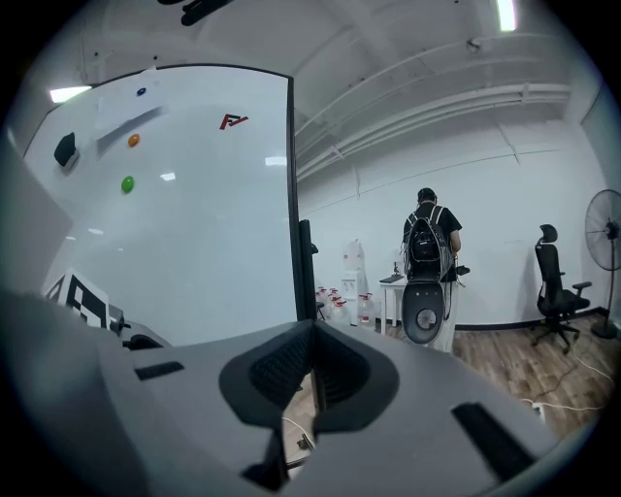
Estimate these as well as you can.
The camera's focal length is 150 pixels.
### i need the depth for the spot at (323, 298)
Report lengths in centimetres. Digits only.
242.8

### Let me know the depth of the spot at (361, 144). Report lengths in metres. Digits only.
2.018

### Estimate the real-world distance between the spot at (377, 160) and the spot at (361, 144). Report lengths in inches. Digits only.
20.0

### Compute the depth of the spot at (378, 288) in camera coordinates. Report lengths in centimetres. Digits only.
227.4

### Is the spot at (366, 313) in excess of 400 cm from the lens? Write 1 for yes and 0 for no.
0

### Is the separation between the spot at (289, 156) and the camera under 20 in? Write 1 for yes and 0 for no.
1

